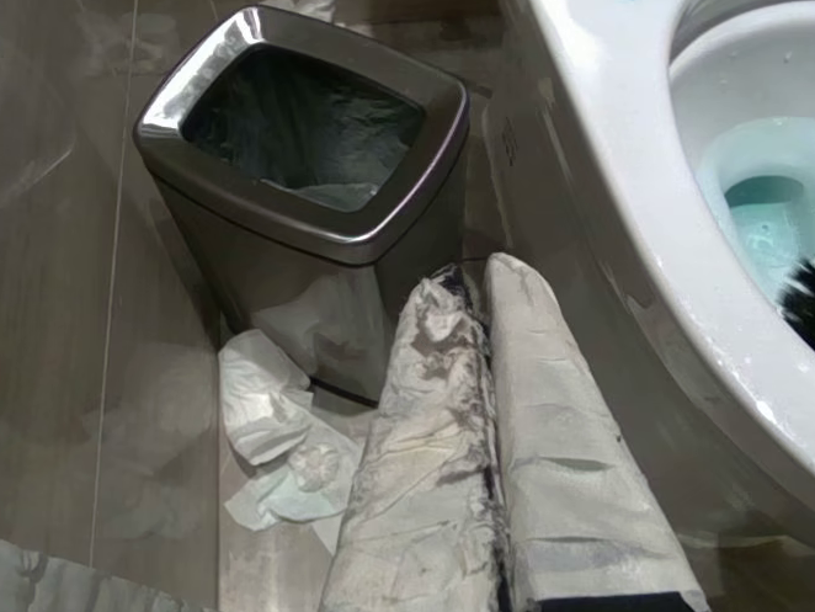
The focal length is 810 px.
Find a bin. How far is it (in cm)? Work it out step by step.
Pixel: (302, 128)
Edge pixels: (225, 316), (379, 44)
Span in the image = sqrt((379 - 225)^2 + (316 - 44)^2) = 313 px
Real span ≈ 28.6 cm
Depth = focal length * real span / span in the image = 810 * 28.6 / 313 = 74.0 cm
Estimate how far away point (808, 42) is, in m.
0.56
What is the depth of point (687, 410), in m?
0.40
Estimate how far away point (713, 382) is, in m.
0.37
